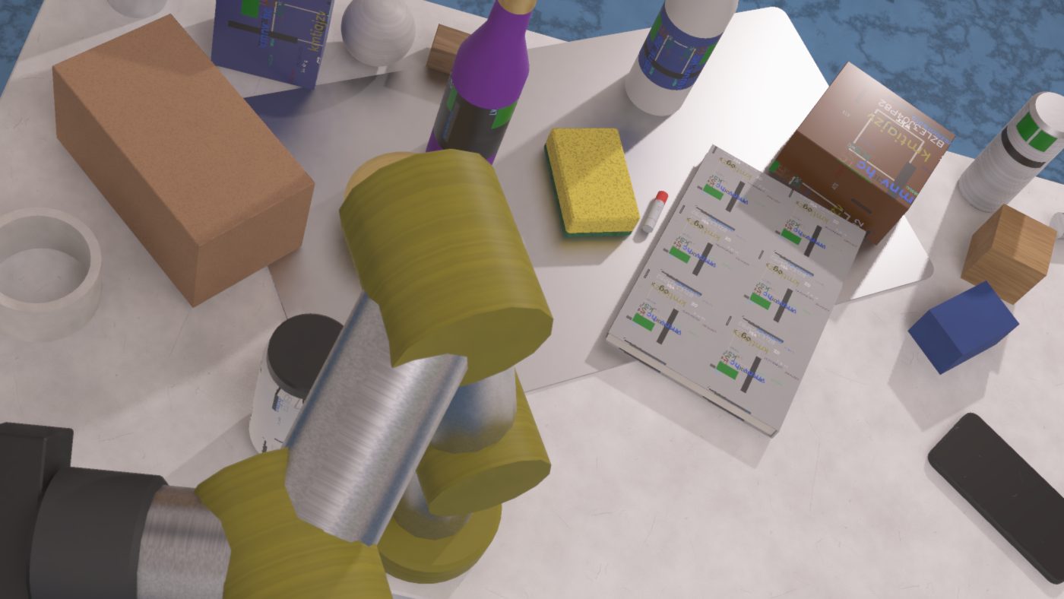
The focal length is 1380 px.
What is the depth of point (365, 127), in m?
1.218
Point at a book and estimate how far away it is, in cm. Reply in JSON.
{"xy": [738, 290], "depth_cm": 121.5}
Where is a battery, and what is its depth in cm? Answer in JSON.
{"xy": [655, 211], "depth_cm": 124.1}
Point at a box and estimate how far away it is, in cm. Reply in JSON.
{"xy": [862, 153], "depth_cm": 126.6}
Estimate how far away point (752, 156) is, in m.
1.316
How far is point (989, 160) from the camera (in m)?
1.316
